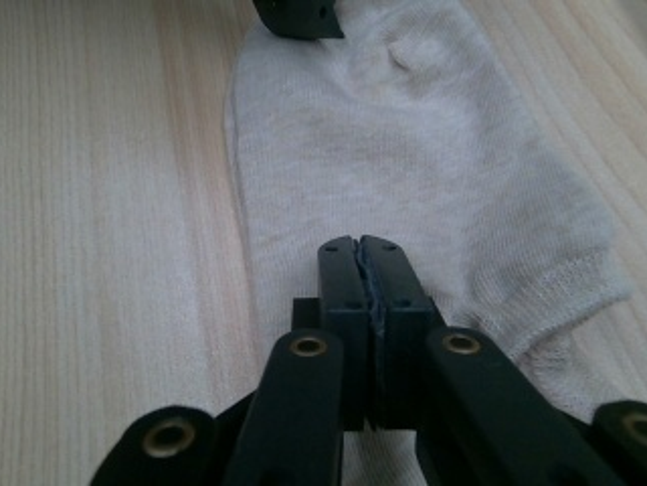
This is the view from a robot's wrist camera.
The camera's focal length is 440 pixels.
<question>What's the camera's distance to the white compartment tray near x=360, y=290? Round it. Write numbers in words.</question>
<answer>not found</answer>
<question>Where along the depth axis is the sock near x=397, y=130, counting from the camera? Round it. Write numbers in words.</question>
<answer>five inches</answer>
